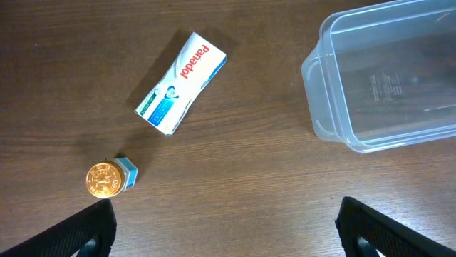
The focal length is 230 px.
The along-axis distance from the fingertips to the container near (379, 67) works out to 24.7 centimetres.
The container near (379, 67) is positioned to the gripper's right.
